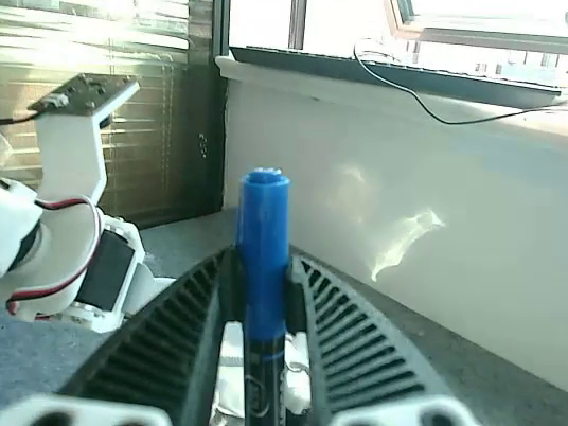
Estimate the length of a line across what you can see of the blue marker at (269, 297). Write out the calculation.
Physical size: about 1.1 cm
Endpoints: (244, 297), (285, 297)
Size in the image = 285 - 244 = 41 px
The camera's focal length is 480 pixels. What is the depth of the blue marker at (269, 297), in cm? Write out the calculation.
Distance = focal length * physical size / size in the image = 480 * 1.1 / 41 = 12.9 cm
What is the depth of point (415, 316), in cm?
59.5
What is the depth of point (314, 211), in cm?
70.8
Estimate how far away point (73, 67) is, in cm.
68.8
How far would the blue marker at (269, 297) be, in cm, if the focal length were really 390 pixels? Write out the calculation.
Distance = focal length * physical size / size in the image = 390 * 1.1 / 41 = 10.5 cm
